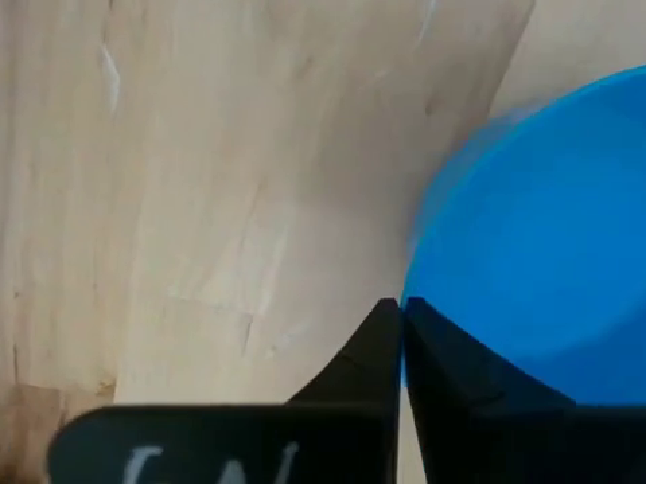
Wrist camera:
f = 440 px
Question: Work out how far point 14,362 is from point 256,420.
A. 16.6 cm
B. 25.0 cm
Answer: A

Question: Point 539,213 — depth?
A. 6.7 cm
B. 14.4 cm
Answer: B

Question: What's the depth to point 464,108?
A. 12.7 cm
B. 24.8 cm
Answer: A

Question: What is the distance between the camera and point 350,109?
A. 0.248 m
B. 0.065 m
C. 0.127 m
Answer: C

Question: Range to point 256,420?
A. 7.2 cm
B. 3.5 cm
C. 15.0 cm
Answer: B

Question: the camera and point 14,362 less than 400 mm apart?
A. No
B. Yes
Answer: B

